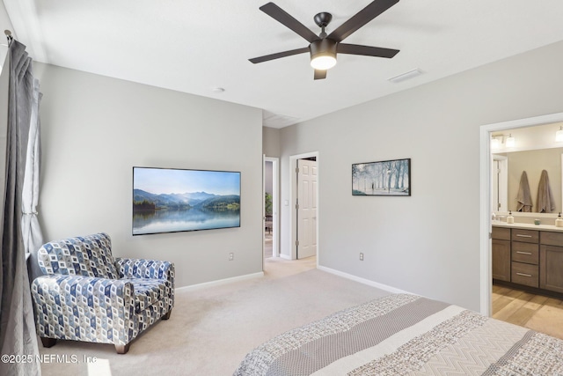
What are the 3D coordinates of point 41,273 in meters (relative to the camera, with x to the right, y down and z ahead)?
(-2.19, 0.78, 2.57)

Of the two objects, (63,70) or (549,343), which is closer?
(549,343)

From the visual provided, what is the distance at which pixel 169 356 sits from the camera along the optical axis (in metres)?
2.33

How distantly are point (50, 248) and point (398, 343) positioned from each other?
2.89m

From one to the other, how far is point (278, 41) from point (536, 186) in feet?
14.2

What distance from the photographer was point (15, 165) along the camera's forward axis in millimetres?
1865

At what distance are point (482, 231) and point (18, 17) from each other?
15.3 feet

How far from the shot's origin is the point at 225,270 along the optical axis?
423cm

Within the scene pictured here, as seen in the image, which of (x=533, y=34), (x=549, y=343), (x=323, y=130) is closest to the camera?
(x=549, y=343)

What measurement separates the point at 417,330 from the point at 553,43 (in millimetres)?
2921

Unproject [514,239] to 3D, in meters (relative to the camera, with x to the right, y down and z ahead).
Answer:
(3.23, 0.71, 3.91)

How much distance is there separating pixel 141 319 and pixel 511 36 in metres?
4.08

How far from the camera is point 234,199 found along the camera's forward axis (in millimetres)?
4234

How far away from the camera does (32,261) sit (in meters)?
2.67

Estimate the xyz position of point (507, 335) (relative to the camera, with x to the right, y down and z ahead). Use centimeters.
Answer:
(117, 76, 146)

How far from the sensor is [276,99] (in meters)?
4.10

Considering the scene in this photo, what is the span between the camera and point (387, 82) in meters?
3.49

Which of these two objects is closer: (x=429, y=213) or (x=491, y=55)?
(x=491, y=55)

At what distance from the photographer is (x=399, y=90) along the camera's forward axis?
3.75 m

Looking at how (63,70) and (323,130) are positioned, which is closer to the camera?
(63,70)

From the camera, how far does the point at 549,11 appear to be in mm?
2121

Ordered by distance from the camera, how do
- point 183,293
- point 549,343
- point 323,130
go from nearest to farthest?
1. point 549,343
2. point 183,293
3. point 323,130

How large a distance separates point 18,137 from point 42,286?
124 centimetres
